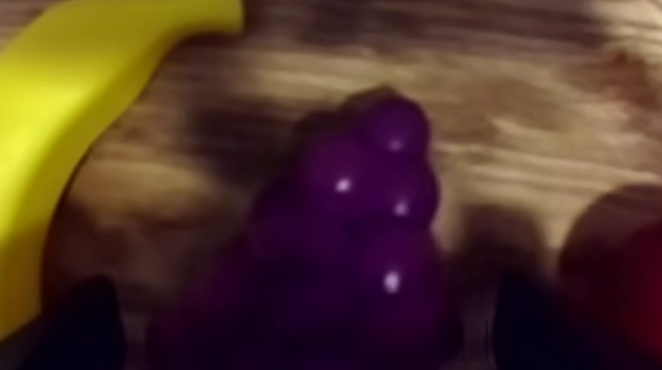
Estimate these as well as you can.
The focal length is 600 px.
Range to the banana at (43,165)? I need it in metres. Its depth is about 0.125m.
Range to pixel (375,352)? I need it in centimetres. The depth is 10.8cm.
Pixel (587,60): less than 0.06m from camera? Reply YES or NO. NO
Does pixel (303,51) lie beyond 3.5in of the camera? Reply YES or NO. YES
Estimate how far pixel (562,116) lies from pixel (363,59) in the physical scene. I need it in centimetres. Straight line: 5.2cm.
